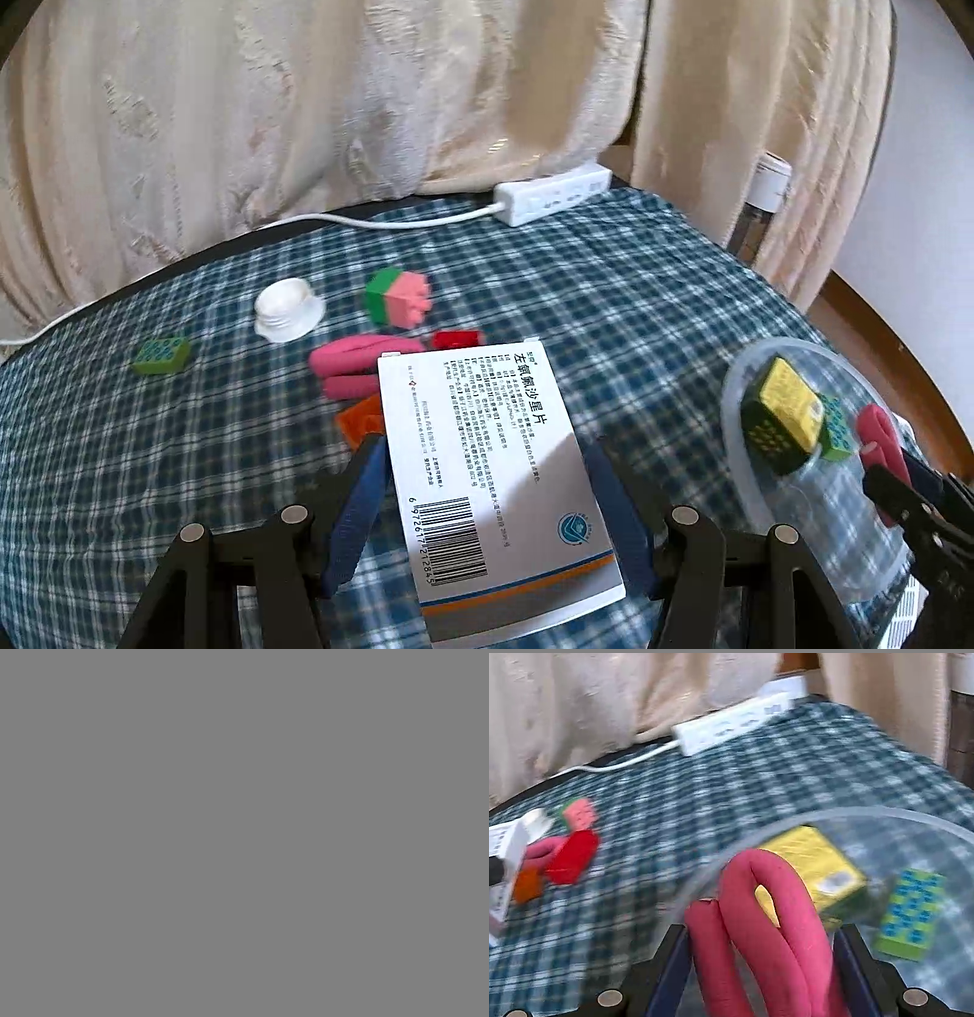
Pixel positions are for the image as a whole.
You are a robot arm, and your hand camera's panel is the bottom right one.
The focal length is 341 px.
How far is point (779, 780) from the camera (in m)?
0.364
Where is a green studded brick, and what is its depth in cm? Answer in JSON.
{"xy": [910, 913], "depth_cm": 18.6}
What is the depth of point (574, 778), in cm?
52.6
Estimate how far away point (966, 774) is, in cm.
60.3
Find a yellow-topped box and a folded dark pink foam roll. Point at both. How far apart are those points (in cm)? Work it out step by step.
Yellow-topped box: at (813, 869), depth ≈ 20.2 cm
Folded dark pink foam roll: at (764, 952), depth ≈ 10.0 cm
Difference in the image plane ≈ 3.4 cm
Depth difference = 20.2 - 10.0 = 10.2 cm
Total distance = √(difference in the image plane² + depth difference²) = √(3.4² + 10.2²) = 10.8 cm
